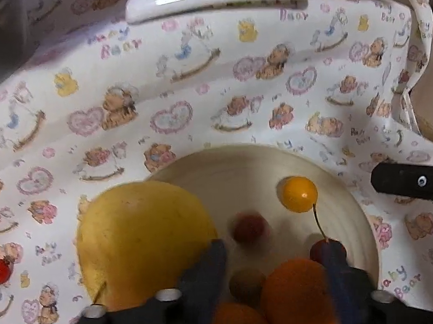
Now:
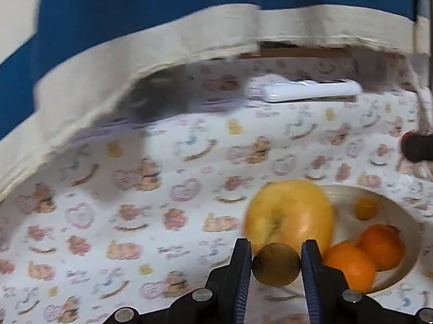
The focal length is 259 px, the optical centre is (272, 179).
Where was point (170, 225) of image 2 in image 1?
[40, 218]
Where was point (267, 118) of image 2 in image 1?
[121, 55]
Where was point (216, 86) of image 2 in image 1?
[88, 5]
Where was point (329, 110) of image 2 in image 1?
[245, 25]
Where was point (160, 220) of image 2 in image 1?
[27, 215]
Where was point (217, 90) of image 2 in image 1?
[87, 11]
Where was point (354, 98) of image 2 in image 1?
[302, 3]
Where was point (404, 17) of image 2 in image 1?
out of view
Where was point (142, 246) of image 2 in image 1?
[21, 246]
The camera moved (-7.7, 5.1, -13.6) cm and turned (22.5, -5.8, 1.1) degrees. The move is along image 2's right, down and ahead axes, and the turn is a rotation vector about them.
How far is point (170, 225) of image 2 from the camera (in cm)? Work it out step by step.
Same point in image 1: (40, 218)
Lens distortion: too large to triangulate
Depth: about 29.8 cm
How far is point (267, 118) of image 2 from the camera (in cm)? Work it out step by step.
Same point in image 1: (121, 55)
Lens distortion: too large to triangulate
Depth: about 29.5 cm
